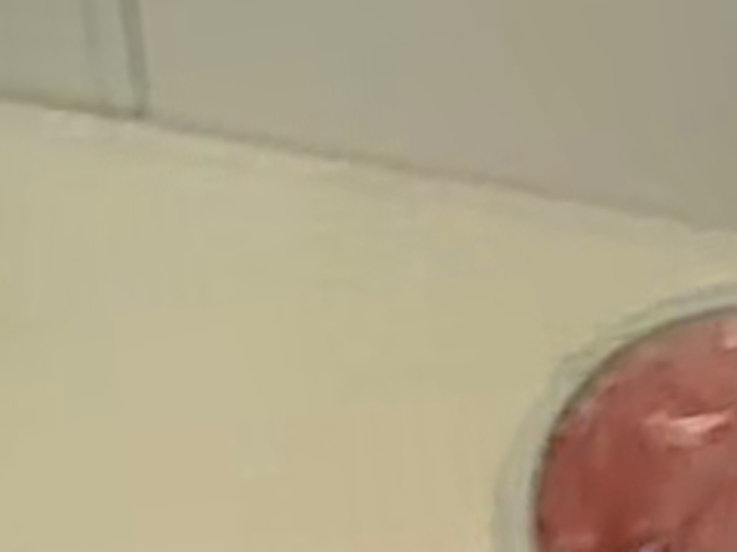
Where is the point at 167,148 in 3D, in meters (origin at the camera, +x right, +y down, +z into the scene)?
(-0.118, -0.074, 1.278)

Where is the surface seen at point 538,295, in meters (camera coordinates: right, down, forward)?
(0.102, 0.013, 1.337)

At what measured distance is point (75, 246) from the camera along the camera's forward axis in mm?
1250

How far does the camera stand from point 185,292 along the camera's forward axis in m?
1.27

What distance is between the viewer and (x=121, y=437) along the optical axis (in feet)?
4.12

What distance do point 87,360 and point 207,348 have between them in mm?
72

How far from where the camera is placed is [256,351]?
1292mm

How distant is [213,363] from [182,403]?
0.097 feet

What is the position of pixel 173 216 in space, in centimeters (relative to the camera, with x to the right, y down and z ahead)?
(-11.4, -3.5, 127.2)

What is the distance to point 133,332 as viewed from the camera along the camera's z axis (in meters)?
1.26

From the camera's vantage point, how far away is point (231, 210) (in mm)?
1286

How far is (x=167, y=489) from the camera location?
4.155 ft

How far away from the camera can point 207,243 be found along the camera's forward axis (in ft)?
4.19

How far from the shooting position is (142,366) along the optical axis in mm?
1263
